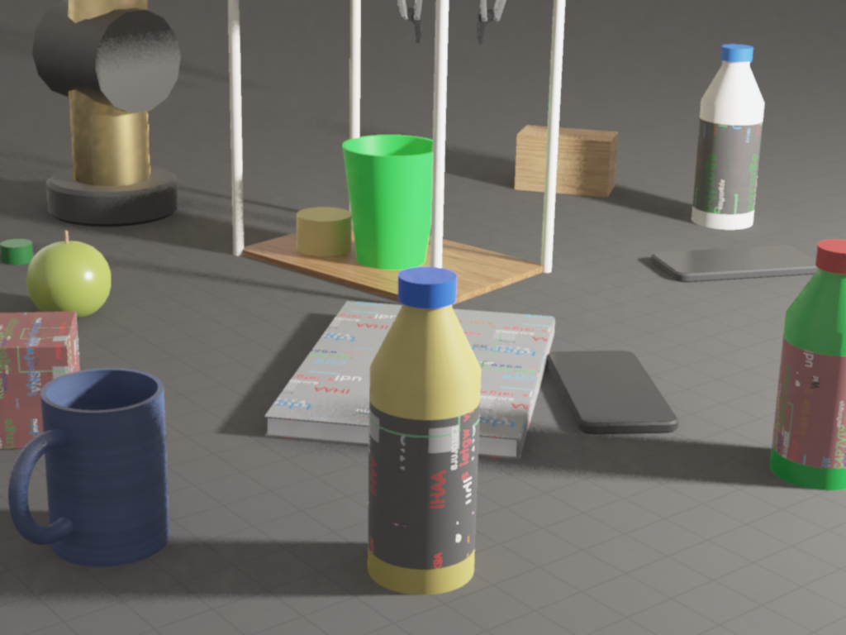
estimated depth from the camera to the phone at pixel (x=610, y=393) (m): 1.042
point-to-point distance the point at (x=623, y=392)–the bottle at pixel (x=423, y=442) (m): 0.319
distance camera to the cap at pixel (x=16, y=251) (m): 1.321
